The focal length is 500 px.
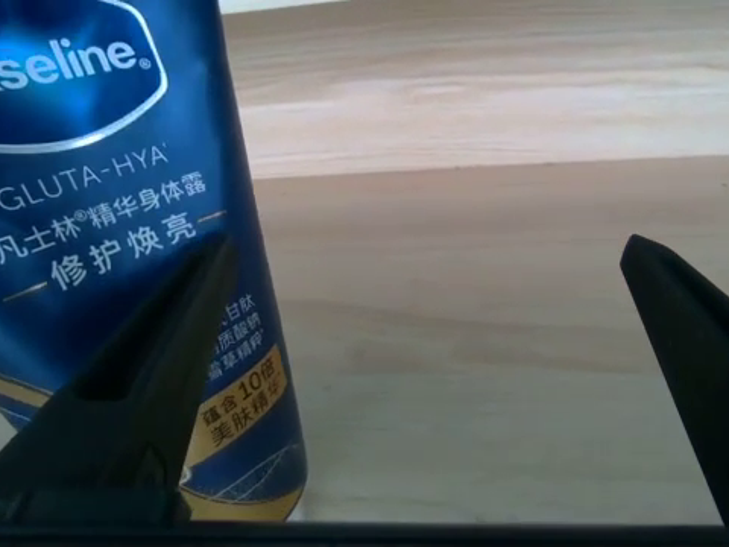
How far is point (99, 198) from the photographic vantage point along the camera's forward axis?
0.302 feet

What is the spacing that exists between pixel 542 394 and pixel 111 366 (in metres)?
0.18

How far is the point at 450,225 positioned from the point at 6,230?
0.933 feet

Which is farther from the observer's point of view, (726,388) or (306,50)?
(306,50)

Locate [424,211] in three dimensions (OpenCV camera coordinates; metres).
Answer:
(0.045, -0.045, 0.365)

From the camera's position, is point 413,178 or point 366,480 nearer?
point 366,480

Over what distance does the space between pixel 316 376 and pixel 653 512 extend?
14.3 cm

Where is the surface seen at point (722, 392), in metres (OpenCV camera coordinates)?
(0.060, 0.020, 0.080)

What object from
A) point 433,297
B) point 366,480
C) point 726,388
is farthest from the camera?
point 433,297

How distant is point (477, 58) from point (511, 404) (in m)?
0.28

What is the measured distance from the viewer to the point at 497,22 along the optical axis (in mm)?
362

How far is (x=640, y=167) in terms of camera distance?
38.5 cm

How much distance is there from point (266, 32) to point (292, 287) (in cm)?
22.0

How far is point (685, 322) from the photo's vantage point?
0.09m

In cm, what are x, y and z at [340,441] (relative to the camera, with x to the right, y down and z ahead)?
(-0.9, 6.7, 20.0)

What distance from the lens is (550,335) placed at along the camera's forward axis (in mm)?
238

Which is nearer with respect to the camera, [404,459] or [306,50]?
[404,459]

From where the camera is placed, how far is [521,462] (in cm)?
18.2

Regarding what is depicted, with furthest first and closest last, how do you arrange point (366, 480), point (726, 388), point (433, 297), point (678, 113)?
1. point (678, 113)
2. point (433, 297)
3. point (366, 480)
4. point (726, 388)

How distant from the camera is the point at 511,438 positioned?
19.2 cm

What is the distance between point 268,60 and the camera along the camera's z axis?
1.329 feet

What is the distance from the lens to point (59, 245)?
0.09 m

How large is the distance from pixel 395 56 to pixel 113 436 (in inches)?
14.71
